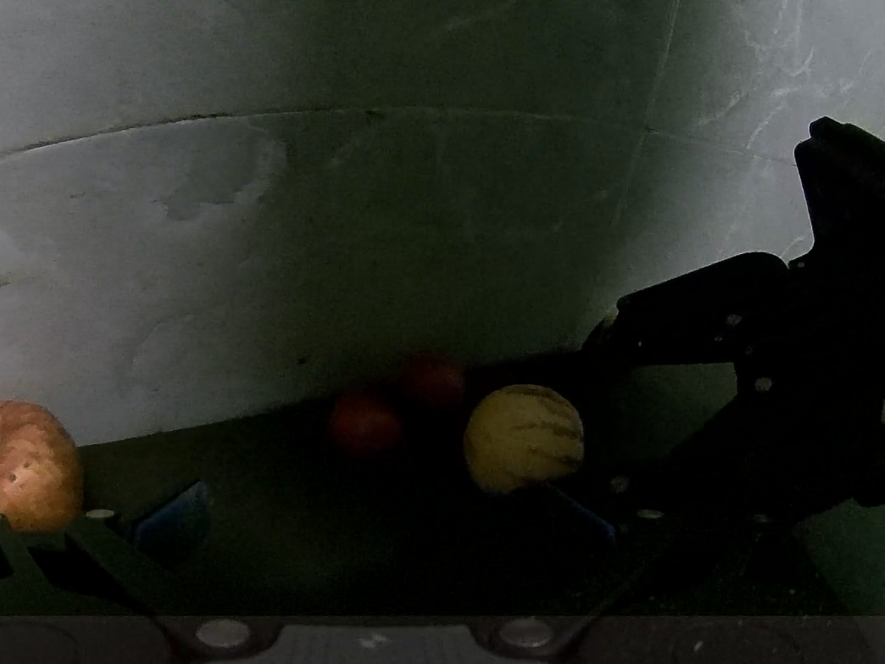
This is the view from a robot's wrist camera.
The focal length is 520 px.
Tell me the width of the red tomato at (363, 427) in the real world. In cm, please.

To grasp the red tomato at (363, 427), the gripper must open about 3.0 cm.

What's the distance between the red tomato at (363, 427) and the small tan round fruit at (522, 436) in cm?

The straight-line distance between the red tomato at (363, 427) and the small tan round fruit at (522, 436) is 6.4 cm.

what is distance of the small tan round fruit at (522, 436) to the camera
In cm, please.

In this image, the depth of the small tan round fruit at (522, 436) is roughly 18.7 cm.

